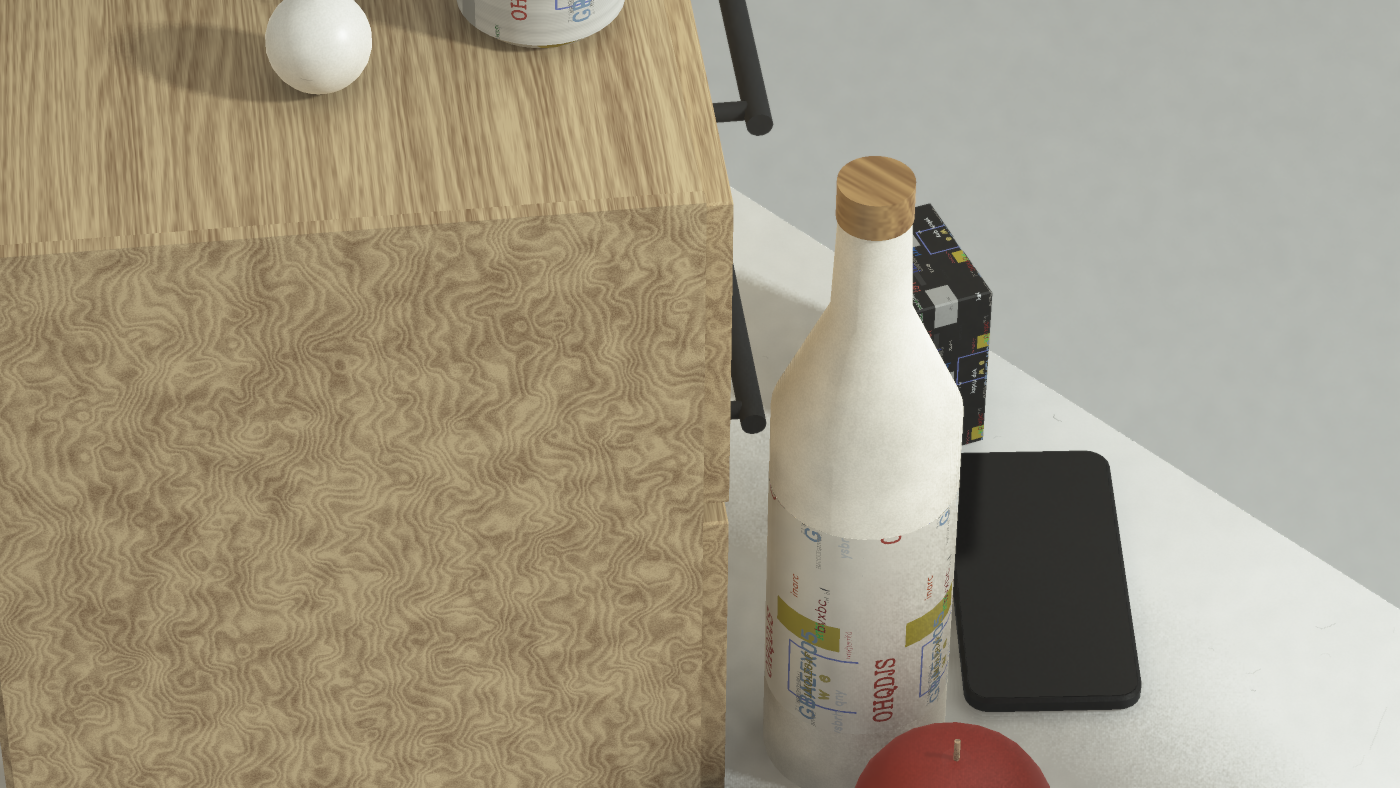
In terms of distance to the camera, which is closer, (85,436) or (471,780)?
(85,436)

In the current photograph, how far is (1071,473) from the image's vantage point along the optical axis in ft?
6.864

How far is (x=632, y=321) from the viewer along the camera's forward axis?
1757mm

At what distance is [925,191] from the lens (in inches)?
129.30

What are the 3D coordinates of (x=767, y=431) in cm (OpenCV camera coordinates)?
(3.0, 1.7, 212.3)

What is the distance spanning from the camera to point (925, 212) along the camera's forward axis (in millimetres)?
2100

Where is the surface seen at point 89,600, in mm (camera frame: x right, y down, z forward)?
(-235, 79, 1816)

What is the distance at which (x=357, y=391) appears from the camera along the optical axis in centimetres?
176.2

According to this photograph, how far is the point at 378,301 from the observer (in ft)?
5.689

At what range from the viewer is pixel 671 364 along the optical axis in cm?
177.4

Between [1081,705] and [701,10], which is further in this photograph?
[701,10]

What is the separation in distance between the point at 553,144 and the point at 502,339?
7.5 cm

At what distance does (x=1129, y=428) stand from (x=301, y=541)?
1366mm

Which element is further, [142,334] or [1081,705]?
[1081,705]

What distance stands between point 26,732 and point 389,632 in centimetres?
14.9

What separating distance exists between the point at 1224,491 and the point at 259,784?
1.277m

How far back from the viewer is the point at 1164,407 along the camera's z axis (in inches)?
122.83

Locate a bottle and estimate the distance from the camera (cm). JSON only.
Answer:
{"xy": [860, 504], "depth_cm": 184.2}
